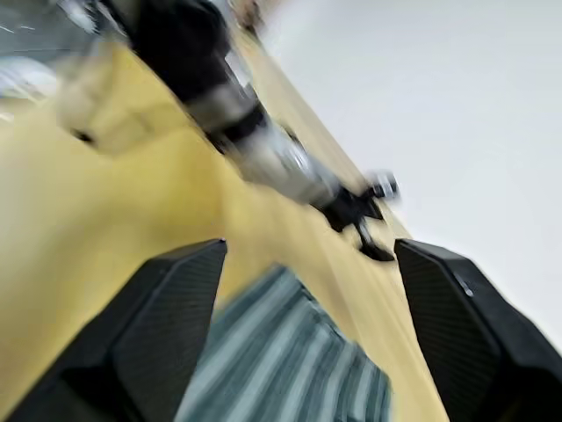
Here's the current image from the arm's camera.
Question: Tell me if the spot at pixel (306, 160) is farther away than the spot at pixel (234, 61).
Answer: Yep

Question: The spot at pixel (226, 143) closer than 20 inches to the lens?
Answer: Yep

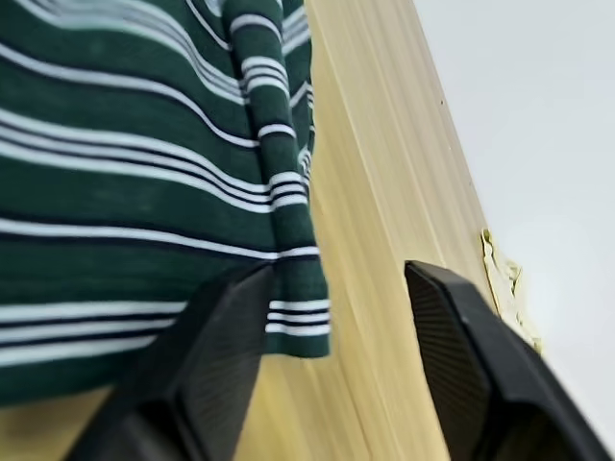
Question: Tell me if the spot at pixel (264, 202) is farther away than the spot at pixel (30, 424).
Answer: Yep

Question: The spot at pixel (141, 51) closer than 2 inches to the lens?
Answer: Nope

